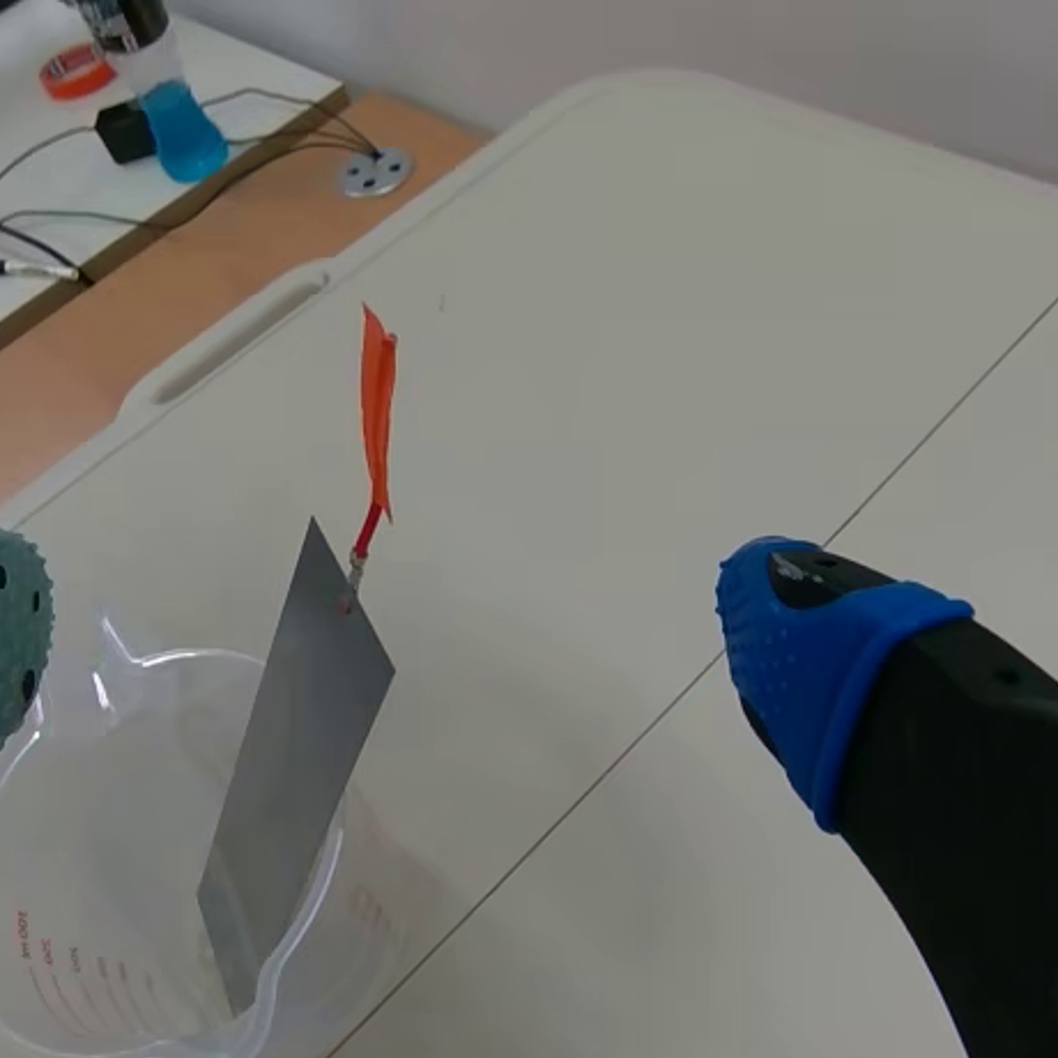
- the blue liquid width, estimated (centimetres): 6
